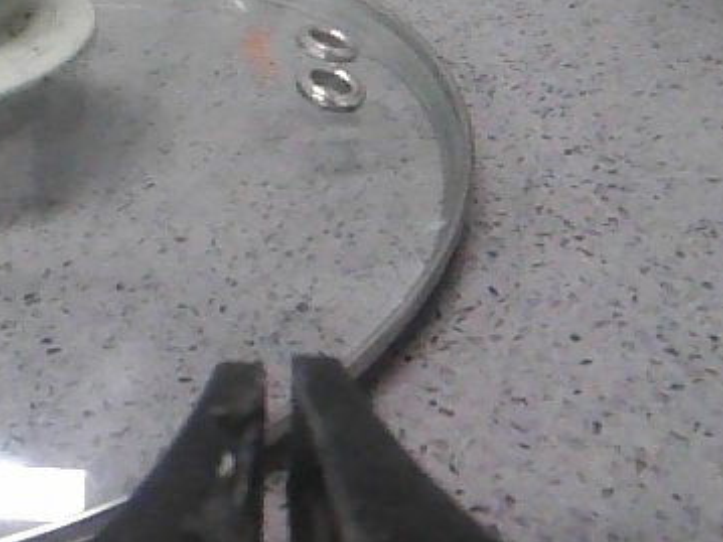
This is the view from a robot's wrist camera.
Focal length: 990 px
Query: Is the spot at pixel <397, 63> less than 10 centimeters out from the lens? Write 1 for yes and 0 for no.
Result: 0
Query: distance from camera to the spot at pixel <75, 240>, in centimeters?
Result: 21.7
Query: Could you estimate how far the spot at pixel <5, 315> is from the camera, in centimeters?
Result: 19.8
Query: Which is nearer in depth, the spot at pixel <254, 172> or the spot at pixel <369, 5>?
Result: spot at pixel <254, 172>
Query: Between the spot at pixel <291, 518> and the spot at pixel <75, 240>, what's the distance, in centimeters?
Result: 12.6
Query: Tell me the distance from the viewpoint to the spot at pixel <291, 518>. Measure in centimeters.
Result: 10.9
